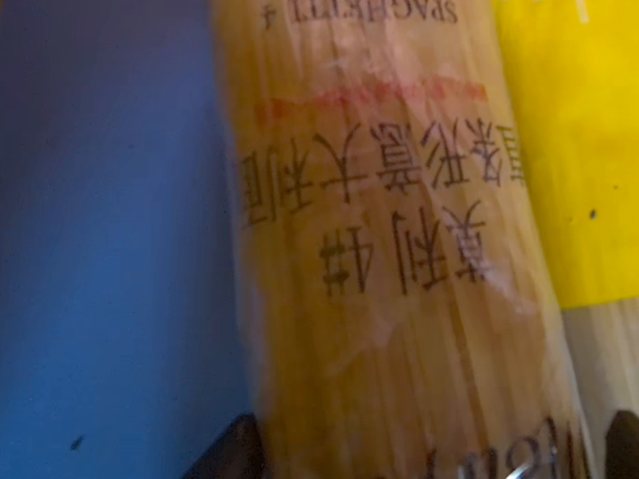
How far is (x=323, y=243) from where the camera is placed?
0.321 feet

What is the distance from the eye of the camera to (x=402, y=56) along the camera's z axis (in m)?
0.101

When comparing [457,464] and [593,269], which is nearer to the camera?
[457,464]

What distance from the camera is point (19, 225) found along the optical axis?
0.412ft

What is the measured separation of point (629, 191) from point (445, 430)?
0.071m

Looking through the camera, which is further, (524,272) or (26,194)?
(26,194)

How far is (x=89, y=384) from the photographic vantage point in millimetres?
123

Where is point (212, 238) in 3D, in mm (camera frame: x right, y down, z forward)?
(-24, -1, 128)

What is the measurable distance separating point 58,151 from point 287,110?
59 mm

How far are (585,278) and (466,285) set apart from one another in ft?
0.134

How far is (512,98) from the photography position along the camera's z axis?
0.122m

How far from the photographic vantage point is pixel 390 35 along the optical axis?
0.101 metres

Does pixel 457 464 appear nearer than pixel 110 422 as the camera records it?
Yes

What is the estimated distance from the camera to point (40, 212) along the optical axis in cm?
12.6

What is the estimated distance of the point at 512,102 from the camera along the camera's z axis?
12.2 cm

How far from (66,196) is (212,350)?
0.046m

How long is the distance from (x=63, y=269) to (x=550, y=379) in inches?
4.23

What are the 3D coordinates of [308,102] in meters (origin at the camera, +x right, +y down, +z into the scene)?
(-0.002, -0.026, 0.099)

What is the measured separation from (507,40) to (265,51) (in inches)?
2.64

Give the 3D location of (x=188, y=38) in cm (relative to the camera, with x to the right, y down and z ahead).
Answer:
(-3.3, -5.0, 13.4)

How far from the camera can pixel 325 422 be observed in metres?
0.094
